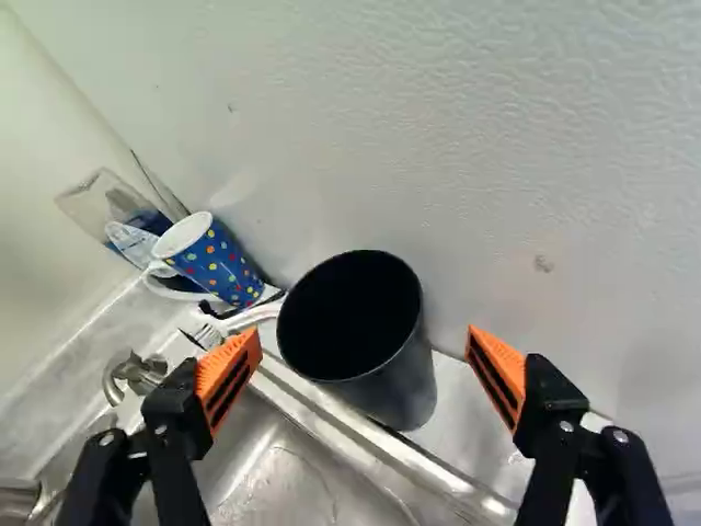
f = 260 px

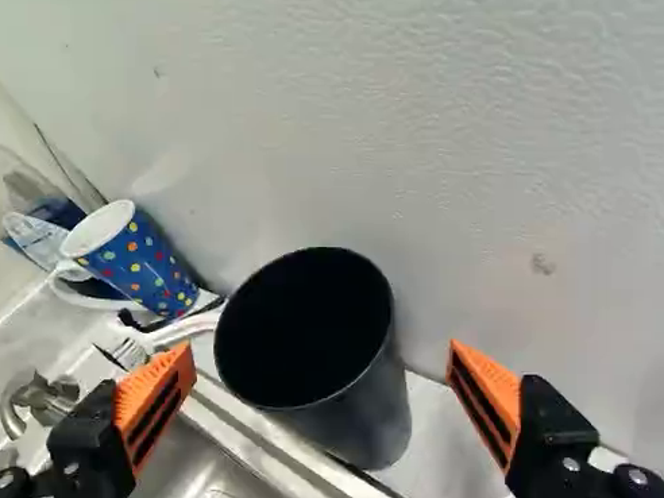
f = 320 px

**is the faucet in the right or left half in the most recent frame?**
Left.

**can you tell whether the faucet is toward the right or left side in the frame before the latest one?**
Left.

